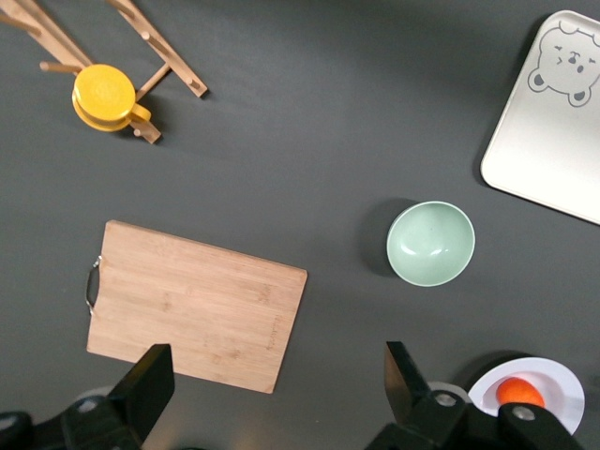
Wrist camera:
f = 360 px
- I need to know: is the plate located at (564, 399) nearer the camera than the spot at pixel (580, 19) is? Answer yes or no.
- No.
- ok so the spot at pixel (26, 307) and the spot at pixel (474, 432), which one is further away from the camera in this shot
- The spot at pixel (26, 307).
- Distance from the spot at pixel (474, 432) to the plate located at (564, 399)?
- Approx. 75.1 centimeters.
